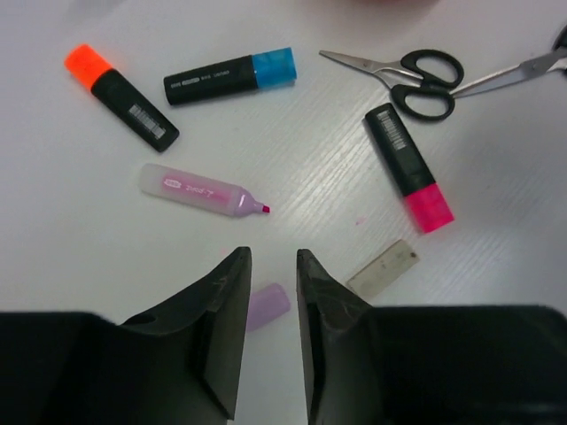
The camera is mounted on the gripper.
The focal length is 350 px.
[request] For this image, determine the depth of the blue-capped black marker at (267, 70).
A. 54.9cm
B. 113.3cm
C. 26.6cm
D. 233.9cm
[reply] C
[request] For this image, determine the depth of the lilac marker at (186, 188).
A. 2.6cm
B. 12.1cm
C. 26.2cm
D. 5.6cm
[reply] C
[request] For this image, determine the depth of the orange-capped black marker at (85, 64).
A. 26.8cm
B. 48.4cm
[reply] A
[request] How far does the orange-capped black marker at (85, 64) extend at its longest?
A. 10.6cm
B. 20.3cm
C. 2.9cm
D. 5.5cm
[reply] A
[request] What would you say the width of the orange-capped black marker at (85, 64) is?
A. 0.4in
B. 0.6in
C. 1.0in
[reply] C
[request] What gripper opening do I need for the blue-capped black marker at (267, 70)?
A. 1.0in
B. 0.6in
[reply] A
